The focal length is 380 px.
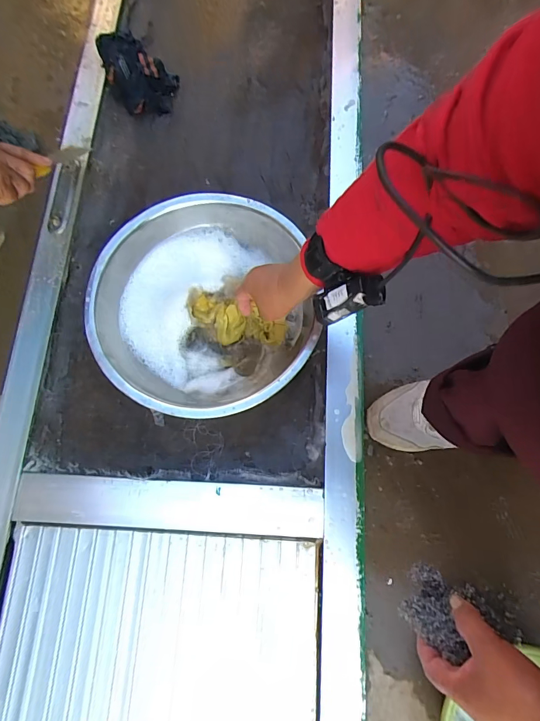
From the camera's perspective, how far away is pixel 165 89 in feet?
2.385

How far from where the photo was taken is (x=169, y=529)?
20.65 inches

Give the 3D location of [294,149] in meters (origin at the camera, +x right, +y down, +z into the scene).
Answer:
(0.045, -0.394, 0.710)

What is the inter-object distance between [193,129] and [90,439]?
1.931 feet

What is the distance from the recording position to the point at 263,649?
494 mm

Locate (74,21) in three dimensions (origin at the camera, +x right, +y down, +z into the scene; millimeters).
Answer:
(-380, -659, 738)

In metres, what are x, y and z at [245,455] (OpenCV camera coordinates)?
(-0.036, 0.142, 0.569)

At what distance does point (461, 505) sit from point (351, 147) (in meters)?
0.619

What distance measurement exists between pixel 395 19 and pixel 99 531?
1.108 meters

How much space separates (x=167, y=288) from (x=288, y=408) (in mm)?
266

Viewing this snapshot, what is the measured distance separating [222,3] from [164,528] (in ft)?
3.347

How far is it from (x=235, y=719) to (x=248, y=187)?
803 mm

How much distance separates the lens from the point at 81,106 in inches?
27.72

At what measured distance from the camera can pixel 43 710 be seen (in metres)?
0.487

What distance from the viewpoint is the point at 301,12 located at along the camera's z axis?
790 millimetres

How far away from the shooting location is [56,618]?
0.511 metres

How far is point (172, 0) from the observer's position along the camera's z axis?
776 millimetres

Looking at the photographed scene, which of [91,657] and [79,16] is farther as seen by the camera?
[79,16]

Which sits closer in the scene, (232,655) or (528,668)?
(528,668)

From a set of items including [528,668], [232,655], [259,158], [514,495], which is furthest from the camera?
[259,158]

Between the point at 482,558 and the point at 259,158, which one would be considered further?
the point at 259,158

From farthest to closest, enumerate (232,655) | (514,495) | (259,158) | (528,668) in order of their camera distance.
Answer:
(259,158), (514,495), (232,655), (528,668)

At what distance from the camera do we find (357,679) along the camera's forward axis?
47.5 cm
